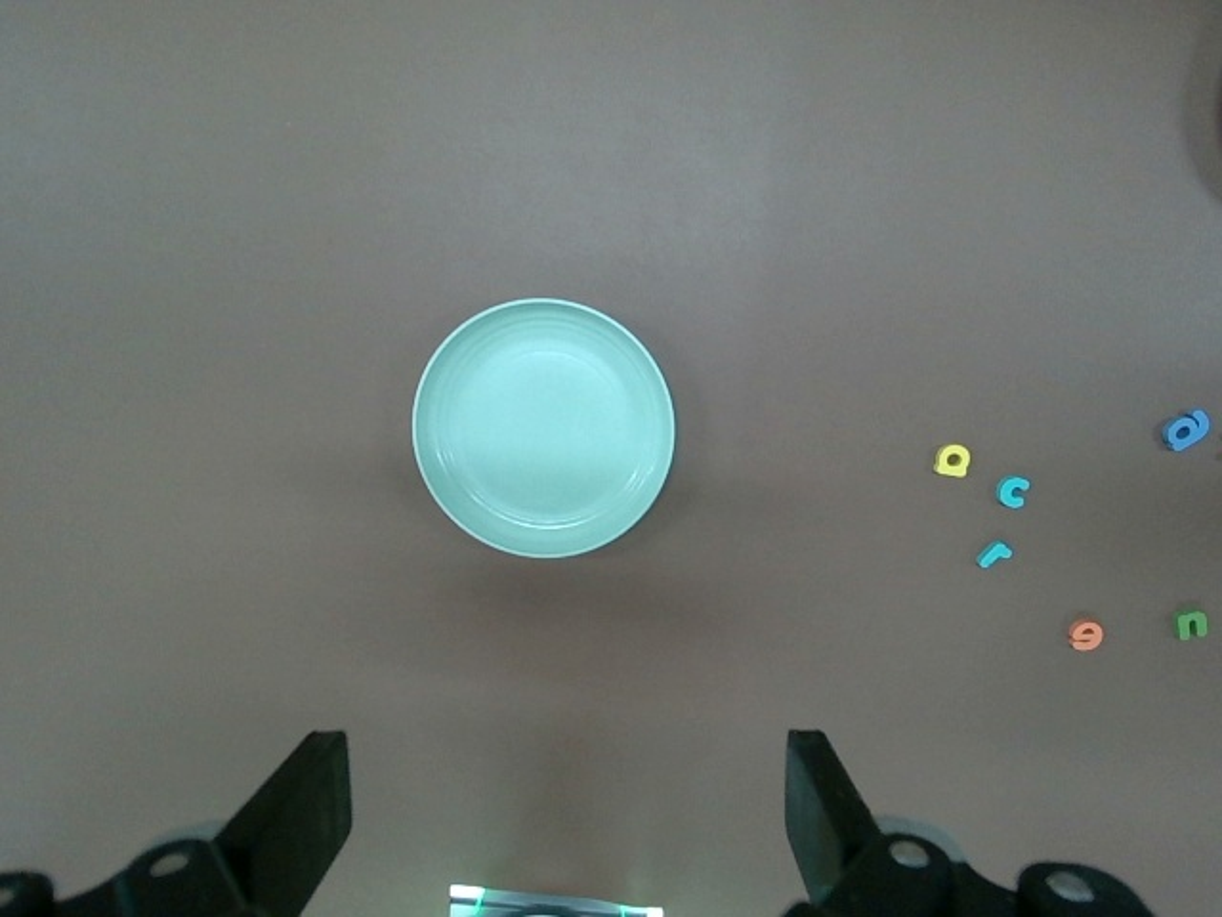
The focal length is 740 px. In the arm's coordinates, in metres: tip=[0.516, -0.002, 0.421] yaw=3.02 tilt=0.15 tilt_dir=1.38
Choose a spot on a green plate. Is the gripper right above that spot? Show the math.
Green plate: at (545, 415)
Spot straight below the gripper: (609, 415)
Error right in the picture ≈ -0.049 m
Error up in the picture ≈ 0.001 m
Picture right, in the arm's axes = (cos(yaw), sin(yaw)) = (cos(3.02), sin(3.02)) = (-0.993, 0.121)
Picture up, in the arm's axes = (-sin(yaw), cos(yaw)) = (-0.121, -0.993)
Move = error right × picture right + error up × picture up = -0.049 × (-0.993, 0.121) + 0.001 × (-0.121, -0.993) = (0.049, -0.007) m
New position = tip + move = (0.516, -0.002) + (0.049, -0.007) = (0.565, -0.009) m
Length of the move = √(0.049² + (-0.007)²) = 0.049 m
Lined up (within 0.02 m)? 0.049 ≥ 0.02, so no
